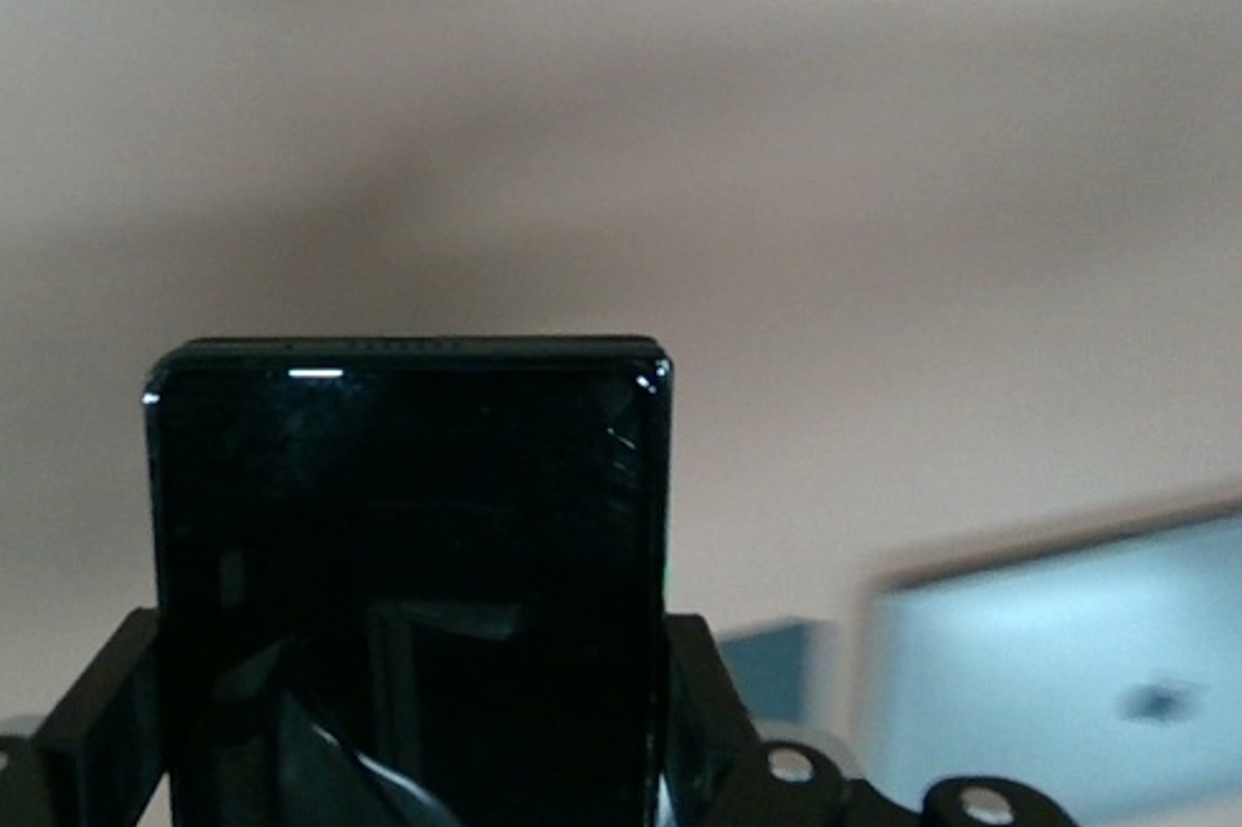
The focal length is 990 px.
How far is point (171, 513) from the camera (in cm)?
13.5
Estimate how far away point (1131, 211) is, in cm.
37.3
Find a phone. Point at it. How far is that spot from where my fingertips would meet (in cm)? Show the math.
Where the fingertips would meet: pixel (417, 649), depth ≈ 16.4 cm
Phone: pixel (411, 531), depth ≈ 13.4 cm
Ahead = object depth − fingertip depth = 13.4 − 16.4 = -3.0 cm
Right of the fingertips ≈ 0.1 cm
Down from the fingertips ≈ -2.8 cm
Straight-line distance = √(ahead² + right² + down²) = √((-3.0)² + 0.1² + (-2.8)²) = 4.1 cm
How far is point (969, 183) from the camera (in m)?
0.356
